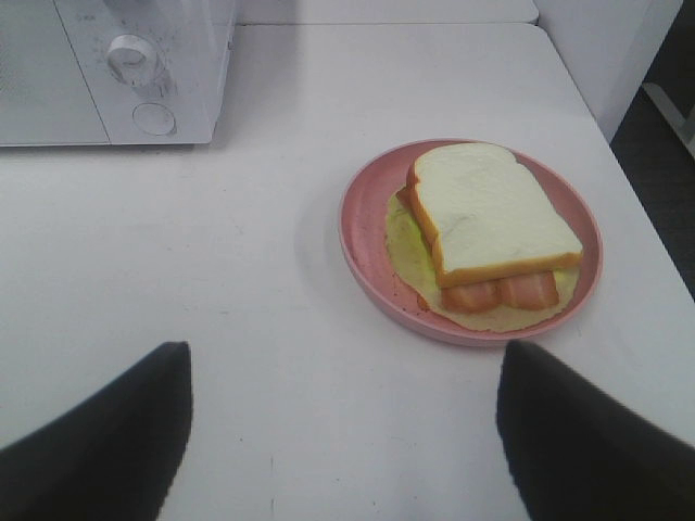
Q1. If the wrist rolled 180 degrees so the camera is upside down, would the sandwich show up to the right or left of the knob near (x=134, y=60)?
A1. left

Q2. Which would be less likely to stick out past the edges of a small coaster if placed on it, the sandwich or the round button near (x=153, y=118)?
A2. the round button

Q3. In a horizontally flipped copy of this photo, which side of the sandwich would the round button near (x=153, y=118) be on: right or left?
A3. right

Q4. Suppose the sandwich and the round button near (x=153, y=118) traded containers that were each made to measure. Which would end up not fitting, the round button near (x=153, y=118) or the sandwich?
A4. the sandwich

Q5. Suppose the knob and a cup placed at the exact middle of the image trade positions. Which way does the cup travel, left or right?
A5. left

